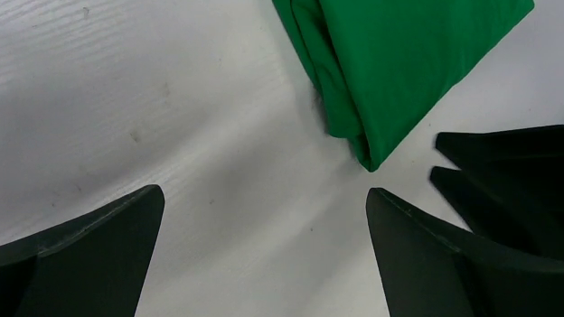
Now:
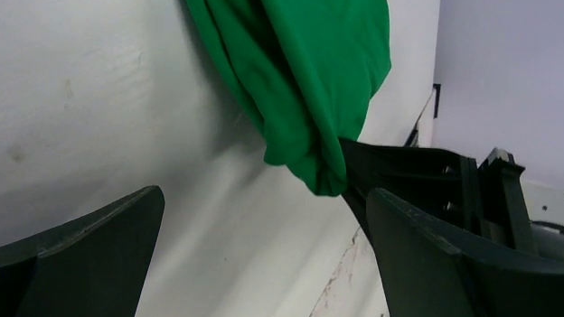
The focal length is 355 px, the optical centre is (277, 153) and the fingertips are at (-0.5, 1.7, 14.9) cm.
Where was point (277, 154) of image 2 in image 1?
[338, 130]
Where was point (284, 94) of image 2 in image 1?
[342, 82]
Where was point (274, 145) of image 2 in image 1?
[334, 123]
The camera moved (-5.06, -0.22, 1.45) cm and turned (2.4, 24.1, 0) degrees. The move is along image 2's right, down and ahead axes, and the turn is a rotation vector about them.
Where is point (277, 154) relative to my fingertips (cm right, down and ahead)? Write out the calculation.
Match in image 1: (338, 130)
Lens distortion: small
Without the rotation = (338, 130) rotated by (-2.4, -24.1, 0) degrees = (186, 145)
Disparity in x = 186 - 277 = -91 px
Pixels from centre = 186 - 277 = -91 px
Depth = (focal length * move right - pixels from centre * move ahead) / disparity = (355 * (-5.06) - (-91) * 1.45) / (-91) = (-1796.3 - (-131.95)) / (-91) = -1664.35 / (-91) = 18.3 cm
Right of the camera = (x - centre x) * depth / focal length = (277 - 277) * 18.3 / 355 = 0.0 cm
Down from the camera = (y - centre y) * depth / focal length = (154 - 153) * 18.3 / 355 = 0.1 cm
From the fingertips = (right, down, depth) - fingertips = (0.0, 0.1, 18.3) - (-0.5, 1.7, 14.9) = (0.5, -1.6, 3.4) cm
If I closed now, would that point be between the fingertips? no
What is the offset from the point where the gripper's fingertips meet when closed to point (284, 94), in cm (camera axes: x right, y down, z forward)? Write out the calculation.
Match in image 1: (342, 82)
Lens distortion: small
Without the rotation = (342, 82) rotated by (-2.4, -24.1, 0) degrees = (190, 97)
Disparity in x = 190 - 284 = -94 px
Pixels from centre = 190 - 277 = -87 px
Depth = (focal length * move right - pixels from centre * move ahead) / disparity = (355 * (-5.06) - (-87) * 1.45) / (-94) = (-1796.3 - (-126.15)) / (-94) = -1670.15 / (-94) = 17.8 cm
Right of the camera = (x - centre x) * depth / focal length = (284 - 277) * 17.8 / 355 = 0.4 cm
Down from the camera = (y - centre y) * depth / focal length = (94 - 153) * 17.8 / 355 = -3.0 cm
From the fingertips = (right, down, depth) - fingertips = (0.4, -3.0, 17.8) - (-0.5, 1.7, 14.9) = (0.9, -4.7, 2.9) cm
If I closed now, would that point be between the fingertips? no
